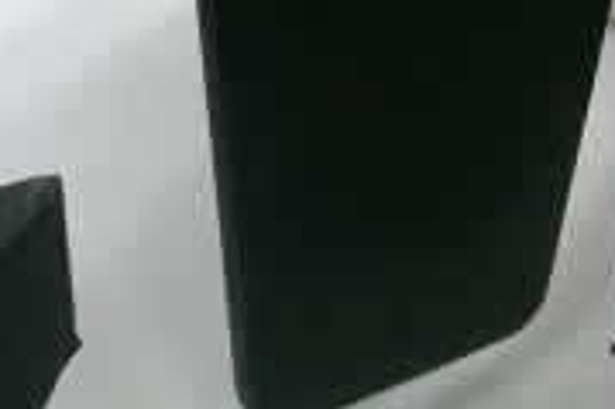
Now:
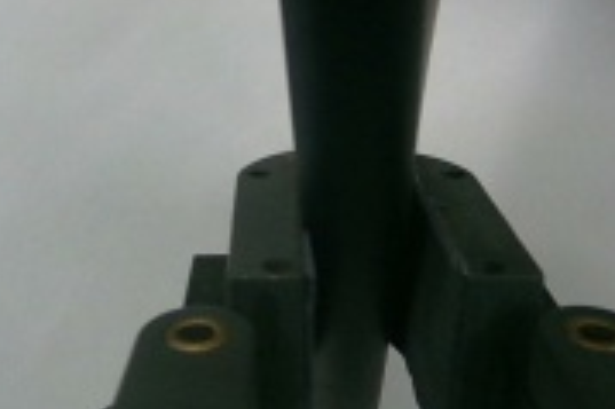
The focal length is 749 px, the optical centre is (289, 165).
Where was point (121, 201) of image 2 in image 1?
hidden
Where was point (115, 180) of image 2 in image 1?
hidden
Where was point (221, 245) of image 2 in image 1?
hidden
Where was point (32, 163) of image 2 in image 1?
hidden
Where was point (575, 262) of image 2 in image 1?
out of view
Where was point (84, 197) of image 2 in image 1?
hidden
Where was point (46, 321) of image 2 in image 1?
hidden
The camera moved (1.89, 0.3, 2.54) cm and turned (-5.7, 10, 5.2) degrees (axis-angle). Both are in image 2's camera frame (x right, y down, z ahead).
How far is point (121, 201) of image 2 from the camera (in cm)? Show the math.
In image 1: hidden, so can't triangulate
Depth by eye ≈ 19.0 cm
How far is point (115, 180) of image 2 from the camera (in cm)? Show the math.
In image 1: hidden, so can't triangulate
Depth by eye ≈ 19.4 cm
